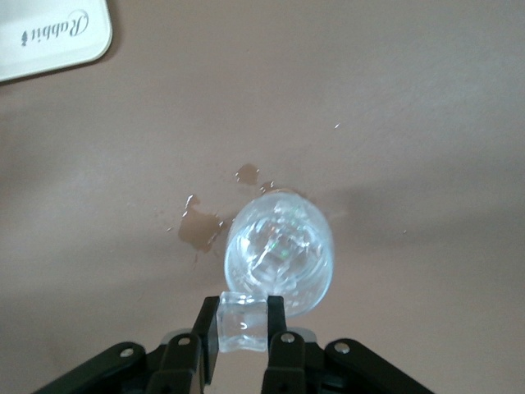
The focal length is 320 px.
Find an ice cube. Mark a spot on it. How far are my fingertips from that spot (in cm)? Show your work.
Where the fingertips would meet: pixel (243, 314), depth ≈ 16.4 cm
Ice cube: pixel (244, 322), depth ≈ 14.8 cm
Ahead = object depth - fingertip depth = 14.8 - 16.4 = -1.6 cm
Right of the fingertips ≈ 0.1 cm
Down from the fingertips ≈ -0.1 cm
Straight-line distance = √(ahead² + right² + down²) = √((-1.6)² + 0.1² + (-0.1)²) = 1.6 cm
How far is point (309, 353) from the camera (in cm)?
11.4
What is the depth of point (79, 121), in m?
0.39
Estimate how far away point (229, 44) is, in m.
0.37
